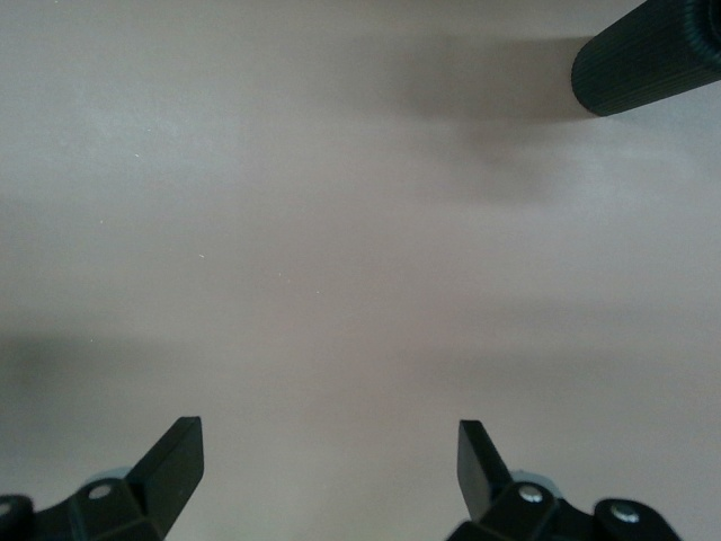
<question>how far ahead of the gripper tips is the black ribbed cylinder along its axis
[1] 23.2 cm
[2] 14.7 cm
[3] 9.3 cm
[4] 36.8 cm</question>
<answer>[1]</answer>
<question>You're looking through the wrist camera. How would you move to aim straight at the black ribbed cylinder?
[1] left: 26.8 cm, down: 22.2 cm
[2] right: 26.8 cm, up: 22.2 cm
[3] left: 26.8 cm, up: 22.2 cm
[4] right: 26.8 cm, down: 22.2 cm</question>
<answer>[2]</answer>
